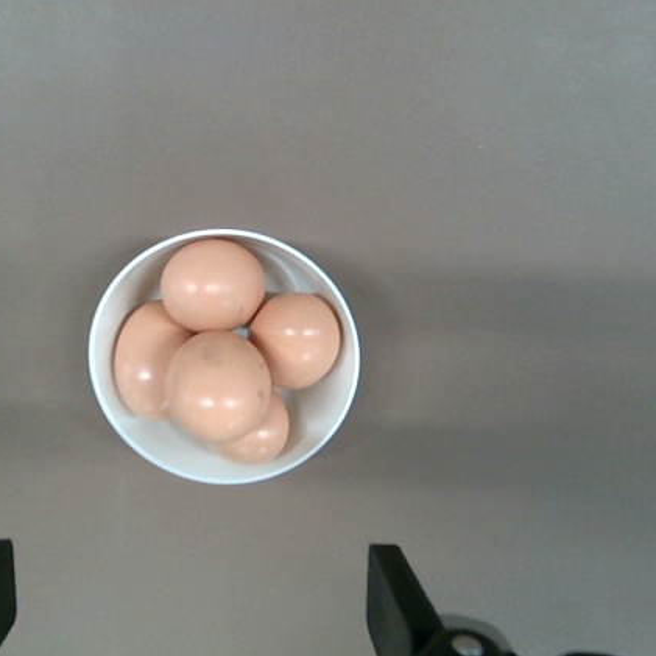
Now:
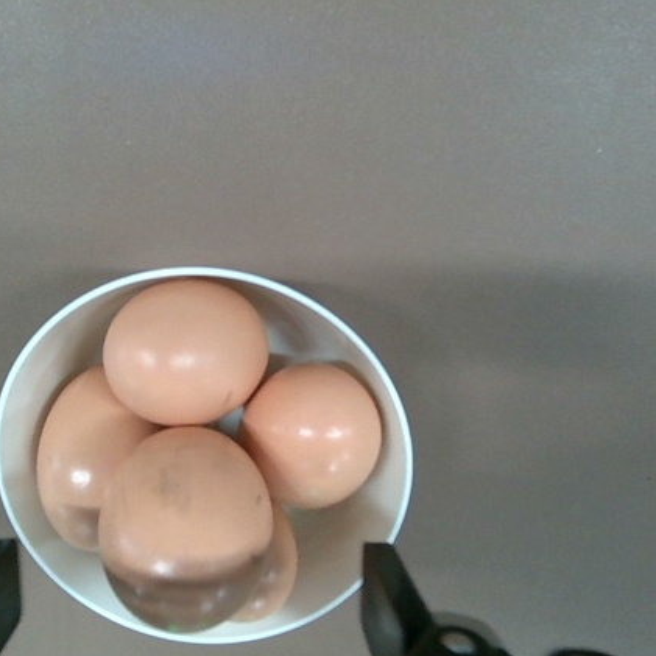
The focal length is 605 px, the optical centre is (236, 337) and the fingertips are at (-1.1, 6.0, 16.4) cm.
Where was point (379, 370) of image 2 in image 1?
[337, 294]
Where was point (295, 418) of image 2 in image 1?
[283, 323]
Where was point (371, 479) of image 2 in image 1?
[335, 368]
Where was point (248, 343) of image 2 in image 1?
[253, 281]
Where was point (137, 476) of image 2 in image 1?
[189, 352]
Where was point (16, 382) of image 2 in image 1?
[104, 308]
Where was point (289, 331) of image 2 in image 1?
[279, 275]
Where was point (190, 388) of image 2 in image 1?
[217, 305]
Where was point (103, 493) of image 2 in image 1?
[160, 380]
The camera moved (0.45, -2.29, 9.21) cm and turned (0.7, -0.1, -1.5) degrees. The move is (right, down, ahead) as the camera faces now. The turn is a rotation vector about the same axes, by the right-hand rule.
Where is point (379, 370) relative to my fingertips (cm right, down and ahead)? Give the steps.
Match in image 1: (337, 294)
Lens distortion: small
With the camera's turn undone = (337, 294) rotated by (-0.7, 0.1, 1.5) degrees = (339, 304)
Shift in y = 304 − 370 = -66 px
Pixels from centre = 304 − 337 = -33 px
Depth = (focal length × move down − pixels from centre × move ahead) ÷ shift = (605 × (-2.29) − (-33) × 9.21) ÷ (-66) = (-1385.45 − (-303.93)) ÷ (-66) = -1081.52 ÷ (-66) = 16.4 cm
Right of the camera = (x − centre x) × depth ÷ focal length = (379 − 236) × 16.4 ÷ 605 = 3.9 cm
Down from the camera = (y − centre y) × depth ÷ focal length = (370 − 337) × 16.4 ÷ 605 = 0.9 cm
From the fingertips = (right, down, depth) − fingertips = (3.9, 0.9, 16.4) − (-1.1, 6.0, 16.4) = (5.0, -5.1, 0.0) cm
If I closed now, would that point be between the fingertips? no
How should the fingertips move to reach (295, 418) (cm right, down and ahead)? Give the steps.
Match in image 1: (283, 323)
Lens distortion: small
With the camera's turn undone = (283, 323) rotated by (-0.7, 0.1, 1.5) degrees = (284, 332)
Shift in y = 332 − 418 = -86 px
Pixels from centre = 332 − 337 = -5 px
Depth = (focal length × move down − pixels from centre × move ahead) ÷ shift = (605 × (-2.29) − (-5) × 9.21) ÷ (-86) = (-1385.45 − (-46.05)) ÷ (-86) = -1339.4 ÷ (-86) = 15.6 cm
Right of the camera = (x − centre x) × depth ÷ focal length = (295 − 236) × 15.6 ÷ 605 = 1.5 cm
Down from the camera = (y − centre y) × depth ÷ focal length = (418 − 337) × 15.6 ÷ 605 = 2.1 cm
From the fingertips = (right, down, depth) − fingertips = (1.5, 2.1, 15.6) − (-1.1, 6.0, 16.4) = (2.6, -3.9, -0.8) cm
If I closed now, would that point be between the fingertips? no
